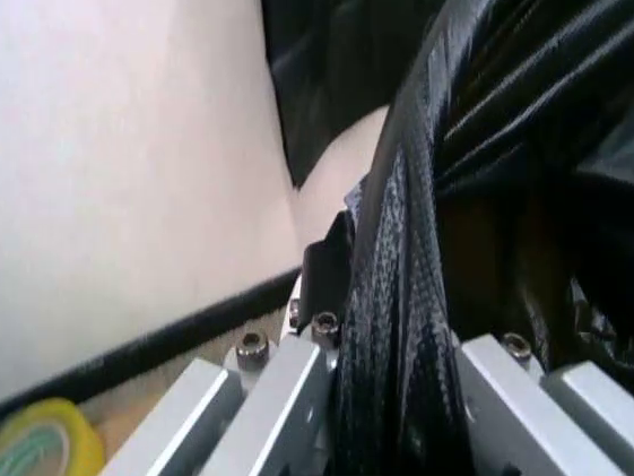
<question>Check: the spot at pixel x=173, y=241 nearer than 1000 millimetres to camera? (yes/no)</question>
<answer>yes</answer>
<question>Is the spot at pixel x=509, y=397 or the spot at pixel x=414, y=2 the nearer one?</question>
<answer>the spot at pixel x=509, y=397</answer>
<question>Quick one: the spot at pixel x=283, y=358 or the spot at pixel x=12, y=395, which is farther out from the camera?</question>
<answer>the spot at pixel x=12, y=395</answer>
<question>Q: distance between the spot at pixel x=8, y=120 and the spot at pixel x=173, y=241?</question>
<answer>183 millimetres</answer>
<question>Where along the depth axis is the spot at pixel x=90, y=96, counting from the camera?</question>
<answer>354 millimetres</answer>
<question>distance from camera to the spot at pixel x=8, y=120?</question>
<answer>340 millimetres</answer>
<question>Please estimate how far the spot at pixel x=12, y=395 lies from the spot at pixel x=509, y=397.</question>
<answer>620 millimetres</answer>
